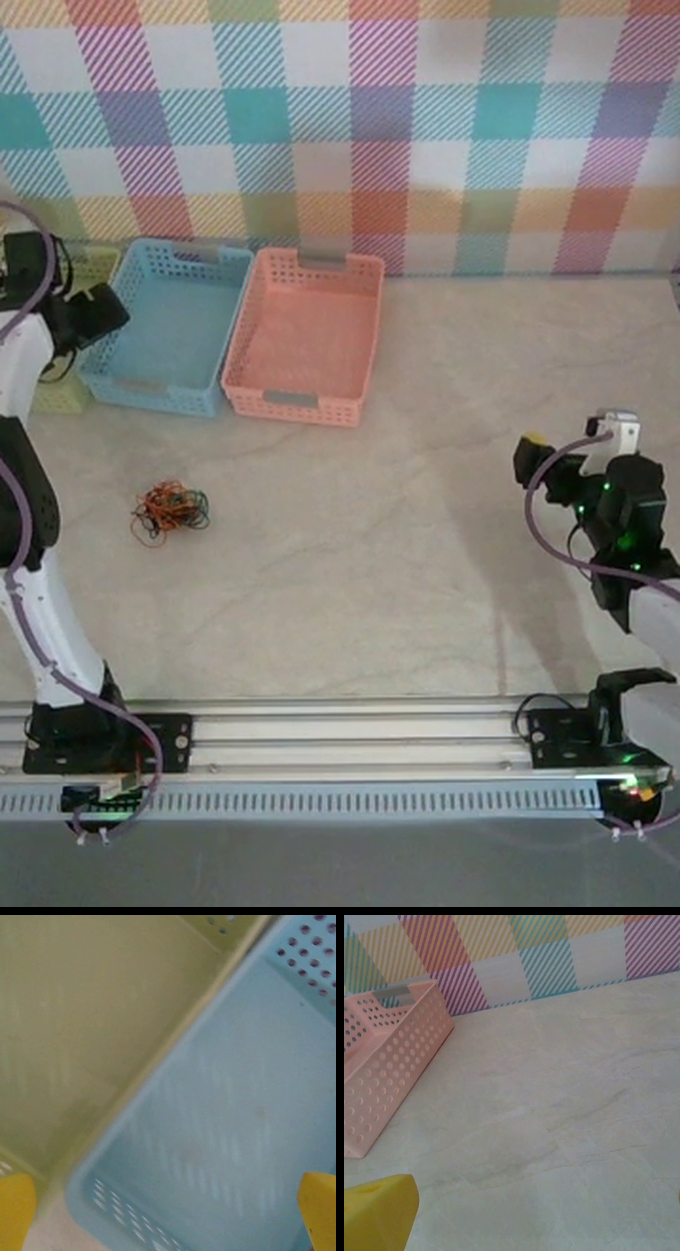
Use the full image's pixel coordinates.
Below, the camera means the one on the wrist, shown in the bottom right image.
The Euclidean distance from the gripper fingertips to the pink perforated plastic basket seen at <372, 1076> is 0.31 m.
